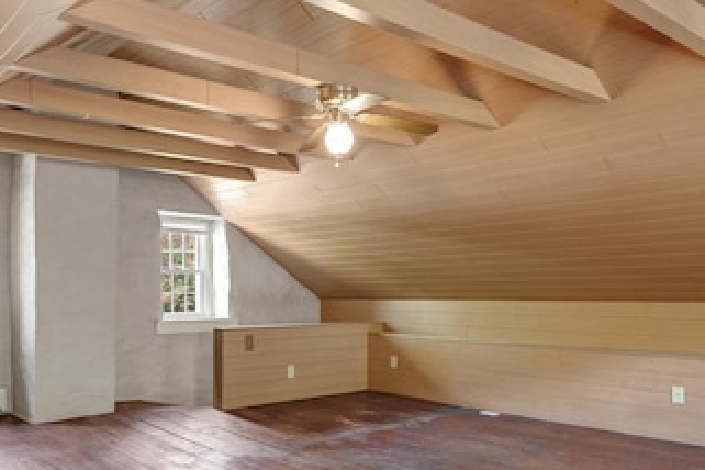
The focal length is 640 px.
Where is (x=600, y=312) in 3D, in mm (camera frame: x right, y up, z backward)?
(1998, -671, -5539)

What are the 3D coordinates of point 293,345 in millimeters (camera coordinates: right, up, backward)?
(-592, -1081, -6052)

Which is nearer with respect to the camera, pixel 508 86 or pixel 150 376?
pixel 508 86

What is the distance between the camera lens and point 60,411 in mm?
4552

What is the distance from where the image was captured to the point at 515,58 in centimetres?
297

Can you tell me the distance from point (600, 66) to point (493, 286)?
2.77 meters

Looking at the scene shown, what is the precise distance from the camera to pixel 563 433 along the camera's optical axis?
195 inches

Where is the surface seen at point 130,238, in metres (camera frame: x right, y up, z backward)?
(-2.05, -0.03, -5.65)

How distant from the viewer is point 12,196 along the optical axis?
4878 mm

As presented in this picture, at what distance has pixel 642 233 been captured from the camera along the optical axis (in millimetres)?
4409

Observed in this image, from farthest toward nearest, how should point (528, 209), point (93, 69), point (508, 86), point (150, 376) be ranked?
point (150, 376) → point (528, 209) → point (508, 86) → point (93, 69)

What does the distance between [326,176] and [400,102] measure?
187 centimetres

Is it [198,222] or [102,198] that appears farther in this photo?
[198,222]

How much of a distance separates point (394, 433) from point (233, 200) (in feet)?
8.74

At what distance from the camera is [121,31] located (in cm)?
236

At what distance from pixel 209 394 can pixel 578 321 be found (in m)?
3.48

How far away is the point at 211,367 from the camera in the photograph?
6138 mm

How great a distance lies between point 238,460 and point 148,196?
9.60 feet

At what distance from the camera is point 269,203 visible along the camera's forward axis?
5.84 meters

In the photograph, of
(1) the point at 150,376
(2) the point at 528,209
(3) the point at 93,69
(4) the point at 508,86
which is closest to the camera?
(3) the point at 93,69

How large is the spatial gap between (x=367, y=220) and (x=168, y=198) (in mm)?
1963

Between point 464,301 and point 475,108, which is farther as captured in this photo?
point 464,301

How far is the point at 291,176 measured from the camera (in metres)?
5.34
